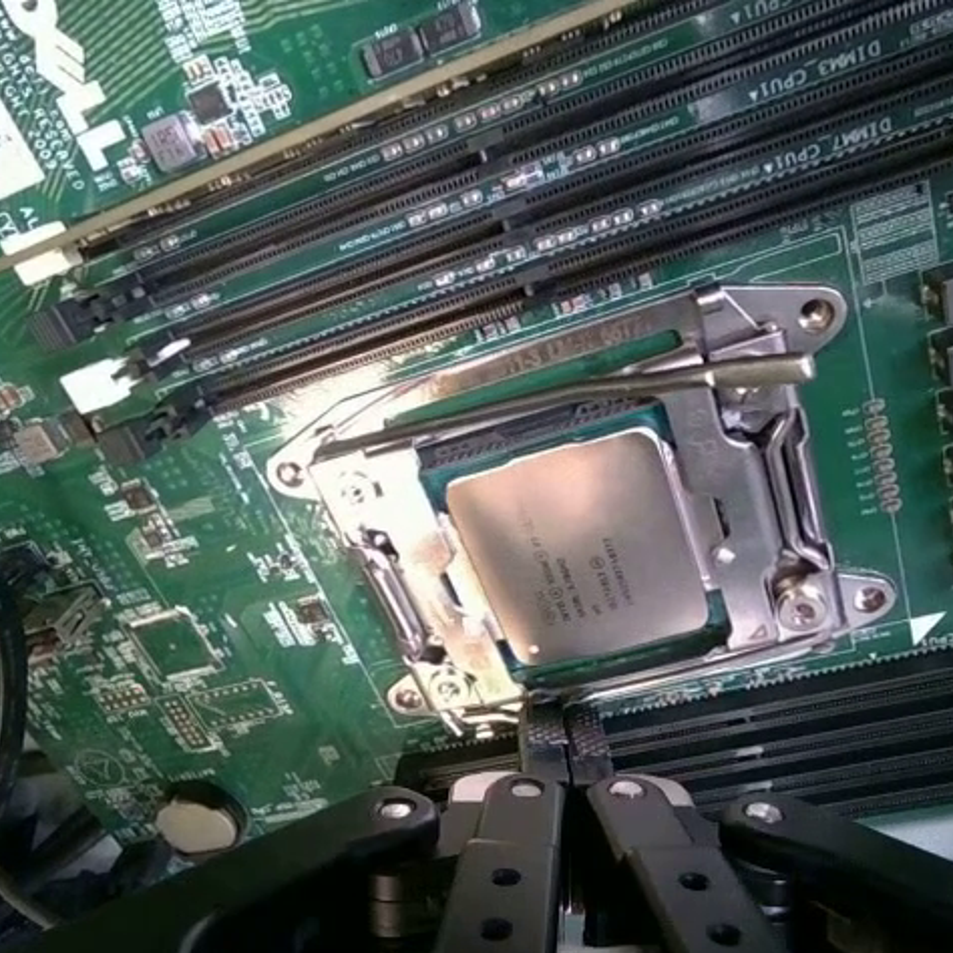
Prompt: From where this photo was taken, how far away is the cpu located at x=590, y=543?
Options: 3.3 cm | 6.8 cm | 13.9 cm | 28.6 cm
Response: 13.9 cm

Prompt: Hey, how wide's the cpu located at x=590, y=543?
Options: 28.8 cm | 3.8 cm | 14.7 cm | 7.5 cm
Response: 3.8 cm

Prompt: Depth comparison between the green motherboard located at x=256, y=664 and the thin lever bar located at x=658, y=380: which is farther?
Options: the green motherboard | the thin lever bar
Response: the green motherboard

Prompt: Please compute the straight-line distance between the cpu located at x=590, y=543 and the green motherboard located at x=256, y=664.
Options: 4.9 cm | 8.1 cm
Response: 8.1 cm

